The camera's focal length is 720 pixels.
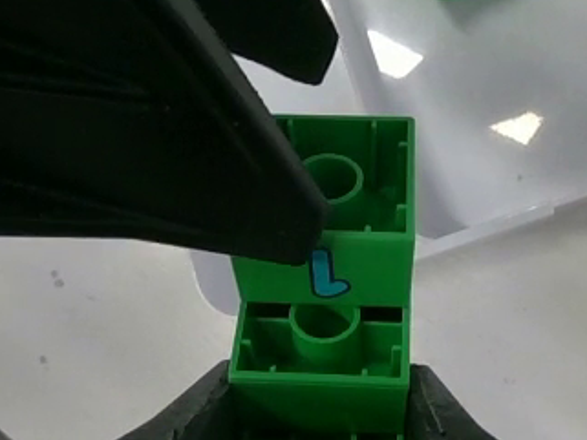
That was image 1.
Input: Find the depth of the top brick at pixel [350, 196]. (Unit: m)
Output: 0.130 m
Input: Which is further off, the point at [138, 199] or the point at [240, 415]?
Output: The point at [240, 415]
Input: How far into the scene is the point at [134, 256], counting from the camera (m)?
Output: 0.341 m
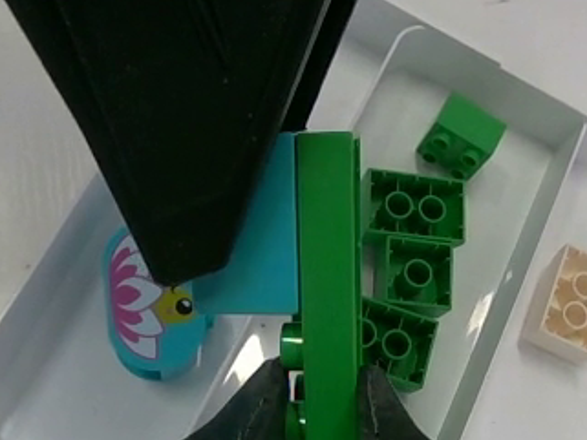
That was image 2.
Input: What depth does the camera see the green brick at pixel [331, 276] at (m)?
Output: 0.127 m
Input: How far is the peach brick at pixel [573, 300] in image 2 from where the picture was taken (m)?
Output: 0.331 m
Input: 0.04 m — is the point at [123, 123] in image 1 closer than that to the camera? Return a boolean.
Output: False
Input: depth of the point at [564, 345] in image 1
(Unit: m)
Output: 0.271 m
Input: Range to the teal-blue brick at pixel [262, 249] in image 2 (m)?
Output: 0.126 m
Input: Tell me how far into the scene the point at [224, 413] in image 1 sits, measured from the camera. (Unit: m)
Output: 0.122 m
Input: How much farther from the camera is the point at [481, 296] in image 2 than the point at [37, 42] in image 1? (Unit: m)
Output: 0.256 m
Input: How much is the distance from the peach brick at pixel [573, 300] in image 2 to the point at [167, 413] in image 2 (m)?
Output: 0.194 m
